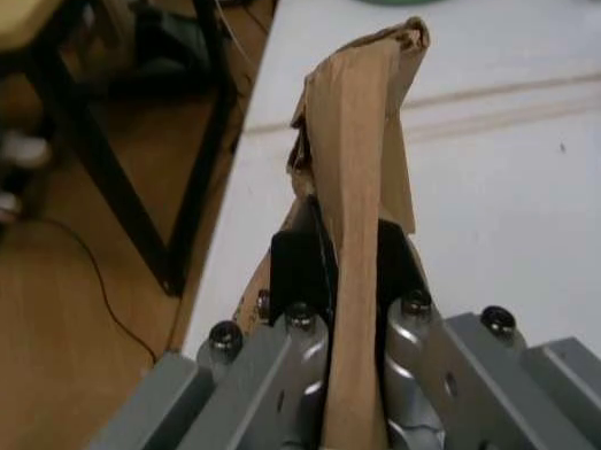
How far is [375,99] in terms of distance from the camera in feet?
0.360

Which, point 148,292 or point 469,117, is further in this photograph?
point 148,292

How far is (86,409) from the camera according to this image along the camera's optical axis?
107.5 cm

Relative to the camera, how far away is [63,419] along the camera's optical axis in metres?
1.072

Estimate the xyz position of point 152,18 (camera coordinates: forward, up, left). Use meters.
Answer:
(1.482, 0.634, 0.605)

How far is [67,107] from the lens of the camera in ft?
2.395

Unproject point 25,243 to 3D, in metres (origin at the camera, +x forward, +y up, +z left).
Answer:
(1.444, -0.057, 1.100)

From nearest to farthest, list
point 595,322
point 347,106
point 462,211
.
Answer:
point 347,106, point 595,322, point 462,211

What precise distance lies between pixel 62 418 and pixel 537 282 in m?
1.263

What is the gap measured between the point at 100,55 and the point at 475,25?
77.05 inches

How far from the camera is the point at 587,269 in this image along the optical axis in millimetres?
224

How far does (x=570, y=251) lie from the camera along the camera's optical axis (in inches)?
9.10

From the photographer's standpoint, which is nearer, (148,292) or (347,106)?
(347,106)

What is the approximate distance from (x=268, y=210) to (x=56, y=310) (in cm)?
129.6

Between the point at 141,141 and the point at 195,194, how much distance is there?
0.471 m

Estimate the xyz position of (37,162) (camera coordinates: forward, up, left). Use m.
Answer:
(1.433, 0.187, 1.048)

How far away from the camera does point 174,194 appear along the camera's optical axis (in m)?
1.423

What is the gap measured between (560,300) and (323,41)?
0.270 meters

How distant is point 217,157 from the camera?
1.465 m

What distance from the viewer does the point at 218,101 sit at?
153.8 cm

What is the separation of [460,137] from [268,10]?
6.029 ft

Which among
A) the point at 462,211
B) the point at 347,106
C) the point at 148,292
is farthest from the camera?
the point at 148,292
